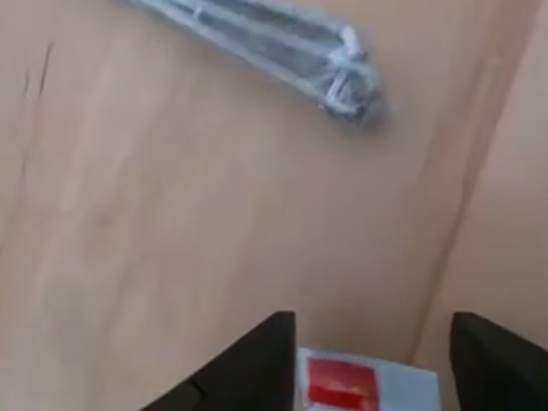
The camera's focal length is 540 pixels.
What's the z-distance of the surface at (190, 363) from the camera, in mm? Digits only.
118
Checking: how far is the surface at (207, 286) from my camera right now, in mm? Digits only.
118
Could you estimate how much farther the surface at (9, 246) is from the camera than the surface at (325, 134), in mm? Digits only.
22
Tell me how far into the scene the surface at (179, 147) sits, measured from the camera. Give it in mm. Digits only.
121
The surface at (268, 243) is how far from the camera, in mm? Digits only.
114
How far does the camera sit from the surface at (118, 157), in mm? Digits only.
126
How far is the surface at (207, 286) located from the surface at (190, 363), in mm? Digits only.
18
